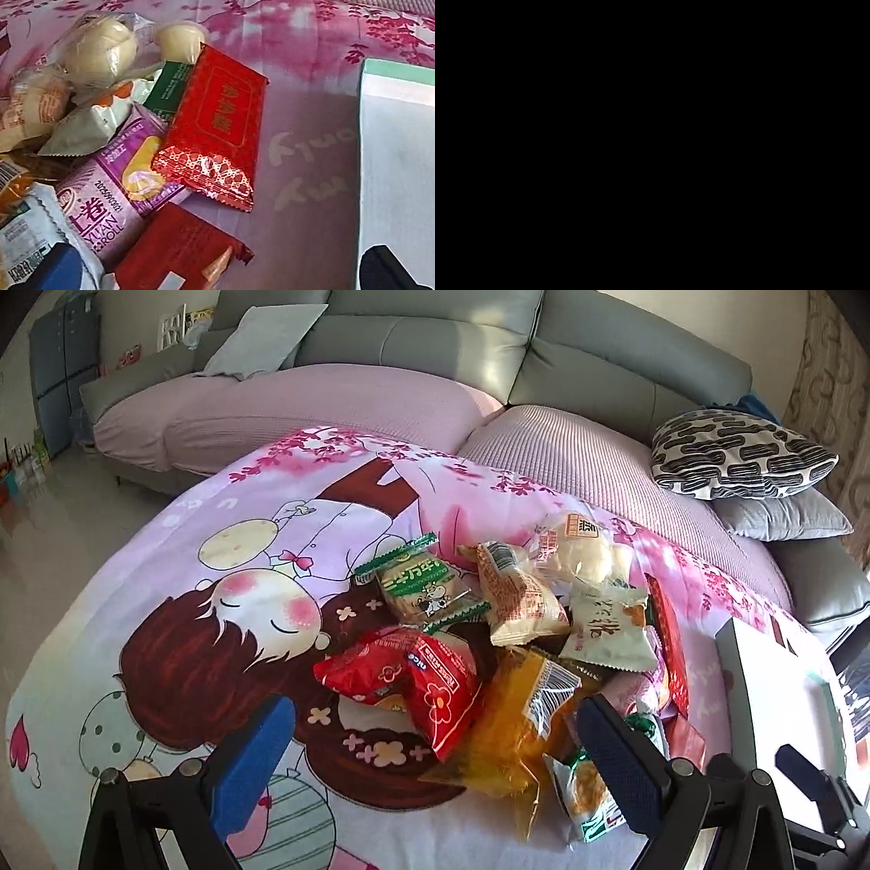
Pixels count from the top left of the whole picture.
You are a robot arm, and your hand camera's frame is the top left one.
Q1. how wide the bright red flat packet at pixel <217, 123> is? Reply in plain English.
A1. The real-world width of the bright red flat packet at pixel <217, 123> is close to 5.3 centimetres.

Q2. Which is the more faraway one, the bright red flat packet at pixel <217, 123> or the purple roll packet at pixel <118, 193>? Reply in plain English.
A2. Of the bright red flat packet at pixel <217, 123> and the purple roll packet at pixel <118, 193>, the more remote from the camera is the bright red flat packet.

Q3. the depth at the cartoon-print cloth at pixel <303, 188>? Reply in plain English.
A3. In camera coordinates, the cartoon-print cloth at pixel <303, 188> has a depth of 20.4 centimetres.

